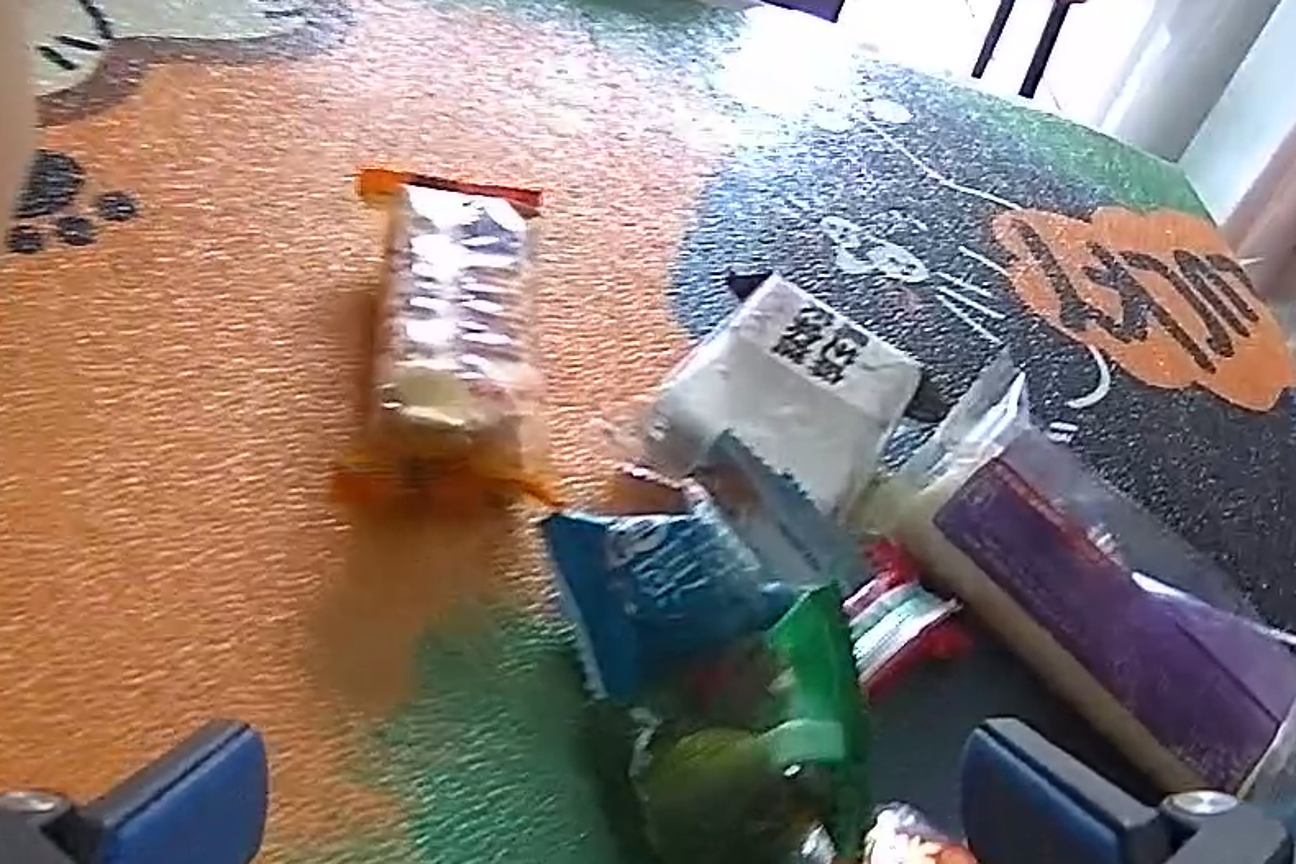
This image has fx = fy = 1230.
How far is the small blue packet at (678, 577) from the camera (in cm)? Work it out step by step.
Actual size ≈ 4.0 cm
Endpoints: (567, 613), (753, 554)
Apparent size = √((753 - 567)² + (613 - 554)²) = 195 px
Depth = focal length × actual size / apparent size = 1230 × 4.0 / 195 = 25.2 cm
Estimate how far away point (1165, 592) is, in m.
0.27
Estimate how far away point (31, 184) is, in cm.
29.7
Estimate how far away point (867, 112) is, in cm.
45.8
